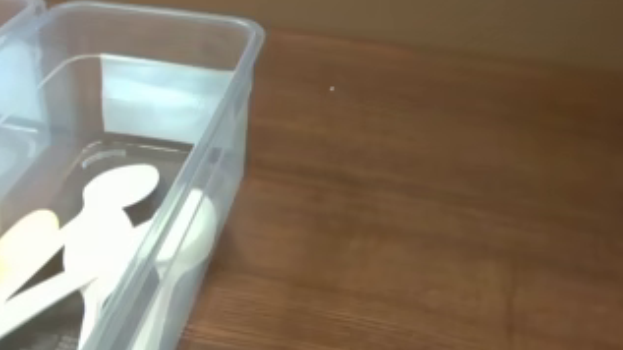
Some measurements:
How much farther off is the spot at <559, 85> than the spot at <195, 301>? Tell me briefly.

Depth difference is 23.7 cm.

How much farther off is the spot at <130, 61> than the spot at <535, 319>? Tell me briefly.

Depth difference is 6.3 cm.

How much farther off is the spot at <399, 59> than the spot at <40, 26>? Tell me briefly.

Depth difference is 21.4 cm.

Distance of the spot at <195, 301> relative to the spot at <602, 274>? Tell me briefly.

I'd say 23.1 cm.

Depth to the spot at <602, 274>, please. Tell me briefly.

Looks like 37.1 cm.

